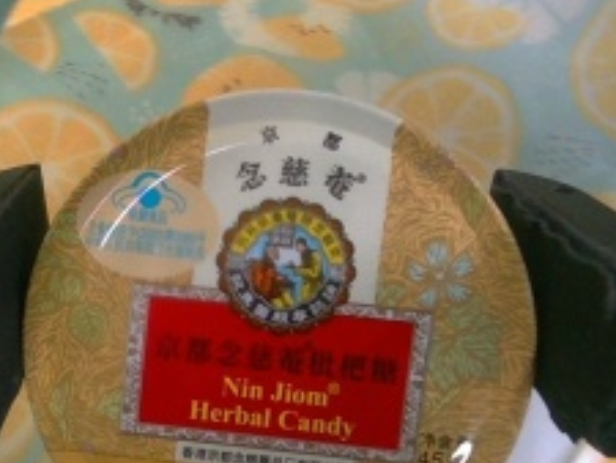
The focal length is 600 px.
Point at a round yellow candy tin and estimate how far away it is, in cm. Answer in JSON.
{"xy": [283, 319], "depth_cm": 7.3}
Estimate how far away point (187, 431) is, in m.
0.076
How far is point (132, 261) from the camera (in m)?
0.074
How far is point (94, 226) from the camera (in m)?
0.074
